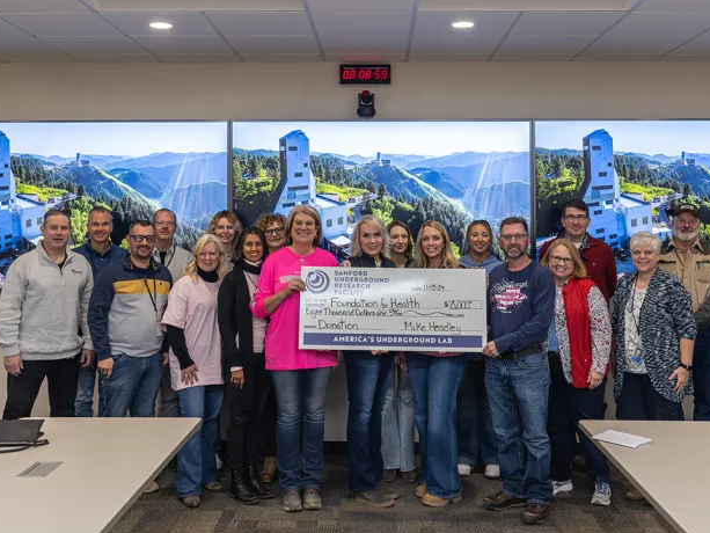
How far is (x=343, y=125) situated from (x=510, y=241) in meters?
1.81

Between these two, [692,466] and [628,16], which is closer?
[692,466]

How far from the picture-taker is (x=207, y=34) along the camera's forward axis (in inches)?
160

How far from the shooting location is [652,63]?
4.58m

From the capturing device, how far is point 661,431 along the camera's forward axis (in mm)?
2475

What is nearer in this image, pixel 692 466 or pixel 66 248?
pixel 692 466

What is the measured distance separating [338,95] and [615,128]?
199cm

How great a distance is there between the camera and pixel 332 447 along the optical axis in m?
4.73

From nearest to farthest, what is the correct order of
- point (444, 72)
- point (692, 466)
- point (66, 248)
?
point (692, 466) < point (66, 248) < point (444, 72)

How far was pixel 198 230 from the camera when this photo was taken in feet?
15.4

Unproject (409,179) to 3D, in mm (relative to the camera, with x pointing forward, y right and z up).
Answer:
(4616, 389, 622)

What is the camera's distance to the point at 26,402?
3.84 metres

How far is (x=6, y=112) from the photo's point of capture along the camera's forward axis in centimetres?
479

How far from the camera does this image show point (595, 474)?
12.1 ft

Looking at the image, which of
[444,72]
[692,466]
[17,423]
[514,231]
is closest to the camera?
[692,466]

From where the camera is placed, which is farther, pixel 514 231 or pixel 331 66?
pixel 331 66

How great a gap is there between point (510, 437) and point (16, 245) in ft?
11.7

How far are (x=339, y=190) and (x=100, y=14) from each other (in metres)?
1.82

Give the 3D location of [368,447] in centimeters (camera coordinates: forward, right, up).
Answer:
(370, 8, -103)

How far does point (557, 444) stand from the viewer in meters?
3.73

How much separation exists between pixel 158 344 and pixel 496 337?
6.19ft

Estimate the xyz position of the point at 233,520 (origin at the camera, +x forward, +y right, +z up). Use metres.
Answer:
(3.54, -0.65, -1.36)

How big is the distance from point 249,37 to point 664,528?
3.72 m
